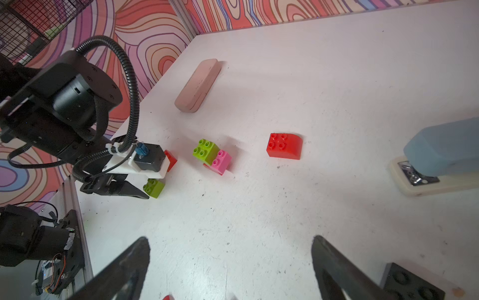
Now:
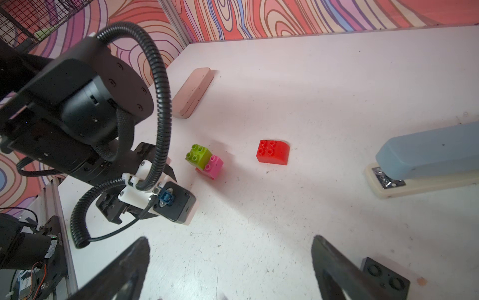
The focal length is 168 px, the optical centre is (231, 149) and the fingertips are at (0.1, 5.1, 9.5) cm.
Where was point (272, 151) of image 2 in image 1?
[283, 145]
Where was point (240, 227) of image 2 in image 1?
[250, 225]
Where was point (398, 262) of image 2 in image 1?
[429, 268]
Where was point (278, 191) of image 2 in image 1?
[290, 187]
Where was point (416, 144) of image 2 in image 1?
[457, 135]
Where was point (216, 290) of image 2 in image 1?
[225, 289]
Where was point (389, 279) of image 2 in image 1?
[419, 288]
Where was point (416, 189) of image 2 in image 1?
[451, 186]
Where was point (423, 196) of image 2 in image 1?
[461, 195]
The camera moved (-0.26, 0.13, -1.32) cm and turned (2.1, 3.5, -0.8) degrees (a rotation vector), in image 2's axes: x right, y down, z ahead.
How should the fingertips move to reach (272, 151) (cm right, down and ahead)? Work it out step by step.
In image 1: (283, 145)
Lens distortion: small
With the camera's turn undone = (283, 145) rotated by (-2.1, -3.5, 0.8) degrees = (272, 152)
Parallax in y = 152 − 151 = 1 px, too small to triangulate
Depth by eye ≈ 27.2 cm
Right of the camera = (x − centre x) × depth / focal length = (272 − 231) × 27.2 / 168 = 6.6 cm
Down from the camera = (y − centre y) × depth / focal length = (151 − 149) × 27.2 / 168 = 0.3 cm
Offset = (right, down, depth) − fingertips = (6.6, 0.3, 27.2) − (0.1, 5.1, 9.5) = (6.5, -4.8, 17.7) cm
Would the fingertips close on that exact spot? no
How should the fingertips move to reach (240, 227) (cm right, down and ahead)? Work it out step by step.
In image 1: (250, 225)
Lens distortion: small
With the camera's turn undone = (250, 225) rotated by (-2.1, -3.5, 0.8) degrees = (239, 232)
Parallax in y = 232 − 227 = 5 px, too small to triangulate
Depth by eye ≈ 25.4 cm
Right of the camera ≈ 1.3 cm
Down from the camera ≈ 11.0 cm
Offset = (right, down, depth) − fingertips = (1.3, 11.0, 25.4) − (0.1, 5.1, 9.5) = (1.2, 5.9, 15.9) cm
Would the fingertips close on that exact spot? no
